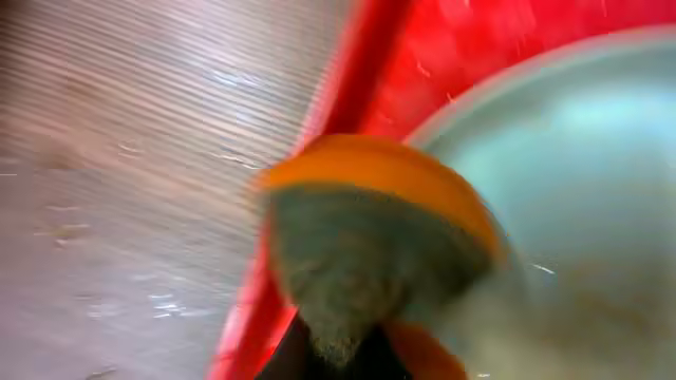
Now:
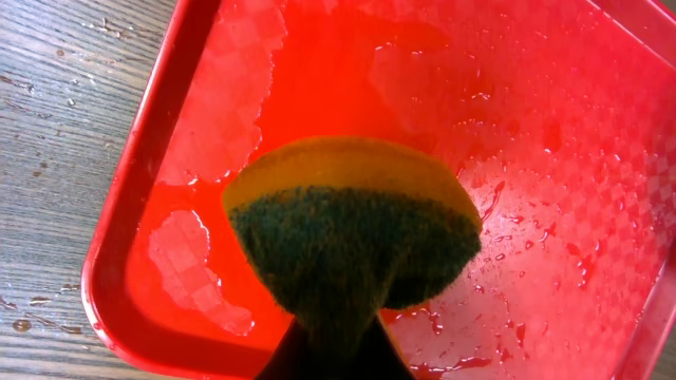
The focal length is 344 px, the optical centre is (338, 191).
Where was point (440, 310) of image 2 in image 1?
out of view
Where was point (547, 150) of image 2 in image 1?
out of view
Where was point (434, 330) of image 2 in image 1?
out of view
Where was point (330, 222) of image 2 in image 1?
moved
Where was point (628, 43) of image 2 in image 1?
out of view
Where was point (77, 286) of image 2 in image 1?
out of view
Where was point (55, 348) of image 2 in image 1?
out of view
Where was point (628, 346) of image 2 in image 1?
out of view
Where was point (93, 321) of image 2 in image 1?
out of view
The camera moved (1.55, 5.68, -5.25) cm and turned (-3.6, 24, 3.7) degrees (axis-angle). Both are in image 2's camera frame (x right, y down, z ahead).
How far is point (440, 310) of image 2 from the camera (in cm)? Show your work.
In image 1: out of view, so can't triangulate
Depth by eye ≈ 22.6 cm
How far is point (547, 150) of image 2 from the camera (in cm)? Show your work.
In image 1: out of view, so can't triangulate
Depth by eye ≈ 23.0 cm
